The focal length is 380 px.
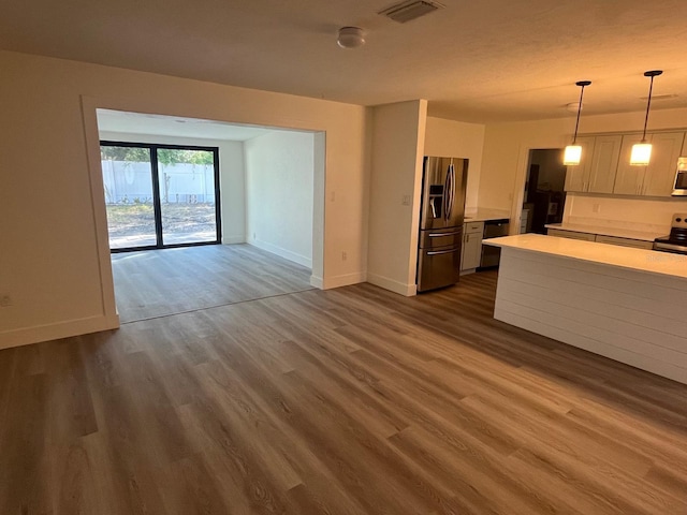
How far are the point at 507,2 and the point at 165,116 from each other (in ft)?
10.2

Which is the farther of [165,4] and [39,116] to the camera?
[39,116]

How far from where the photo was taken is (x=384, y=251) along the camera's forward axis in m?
5.31

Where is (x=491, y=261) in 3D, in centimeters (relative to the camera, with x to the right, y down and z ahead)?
(249, 6, 642)

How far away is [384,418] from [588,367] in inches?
77.0

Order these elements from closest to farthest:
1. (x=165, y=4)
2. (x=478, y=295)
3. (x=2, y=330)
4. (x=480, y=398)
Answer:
(x=165, y=4)
(x=480, y=398)
(x=2, y=330)
(x=478, y=295)

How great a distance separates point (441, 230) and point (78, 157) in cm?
406

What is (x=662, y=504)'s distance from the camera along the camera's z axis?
6.02 feet

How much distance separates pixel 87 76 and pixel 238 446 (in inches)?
128

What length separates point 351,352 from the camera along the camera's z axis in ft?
11.0

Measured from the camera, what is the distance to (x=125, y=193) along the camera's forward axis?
7.43 meters

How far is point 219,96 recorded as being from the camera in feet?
12.9

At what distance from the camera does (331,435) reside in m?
2.29

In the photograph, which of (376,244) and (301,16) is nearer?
(301,16)

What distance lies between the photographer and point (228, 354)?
3.28 meters

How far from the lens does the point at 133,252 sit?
731cm

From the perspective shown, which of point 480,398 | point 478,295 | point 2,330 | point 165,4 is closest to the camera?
point 165,4

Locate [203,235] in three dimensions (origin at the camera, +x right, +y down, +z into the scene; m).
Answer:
(-3.10, -0.49, 8.42)

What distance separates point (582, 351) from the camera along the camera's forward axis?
138 inches

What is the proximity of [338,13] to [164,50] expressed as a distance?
4.98 feet

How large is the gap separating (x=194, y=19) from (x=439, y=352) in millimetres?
3074

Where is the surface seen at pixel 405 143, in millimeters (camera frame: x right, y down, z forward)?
(782, -1449, 4828)

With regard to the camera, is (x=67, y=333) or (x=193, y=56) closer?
(x=193, y=56)
